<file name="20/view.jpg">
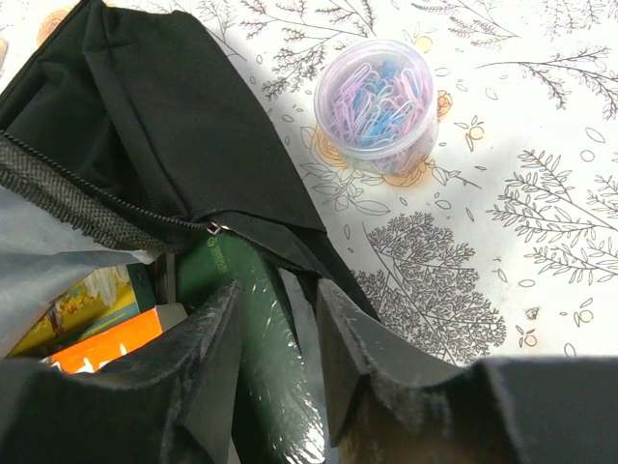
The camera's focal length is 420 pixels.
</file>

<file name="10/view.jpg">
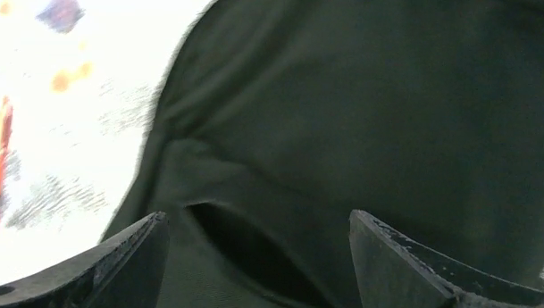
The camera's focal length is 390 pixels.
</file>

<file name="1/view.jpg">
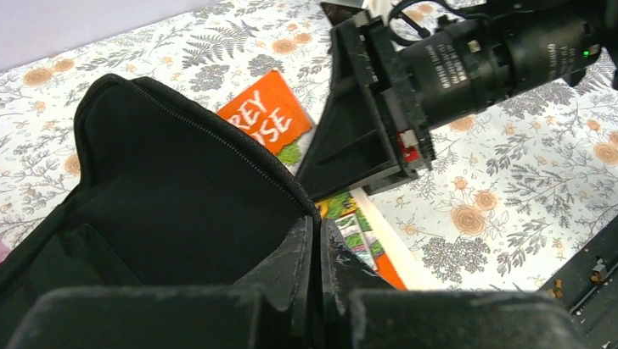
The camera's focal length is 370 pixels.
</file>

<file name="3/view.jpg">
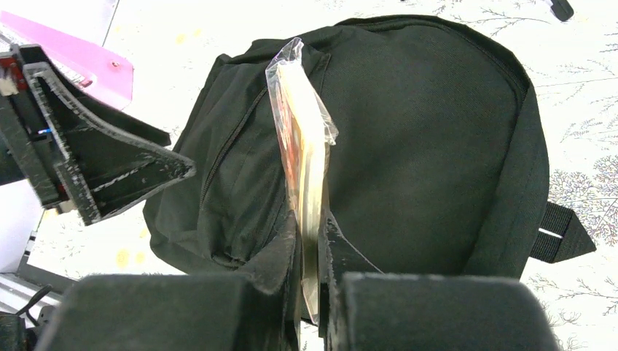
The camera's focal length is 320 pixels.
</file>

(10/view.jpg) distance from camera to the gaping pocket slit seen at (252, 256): 0.212 m.
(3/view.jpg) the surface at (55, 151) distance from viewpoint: 0.193 m.
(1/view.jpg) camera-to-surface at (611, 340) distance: 0.369 m.
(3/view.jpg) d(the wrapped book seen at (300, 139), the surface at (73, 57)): 0.612 m.
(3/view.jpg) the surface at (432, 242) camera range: 0.246 m.
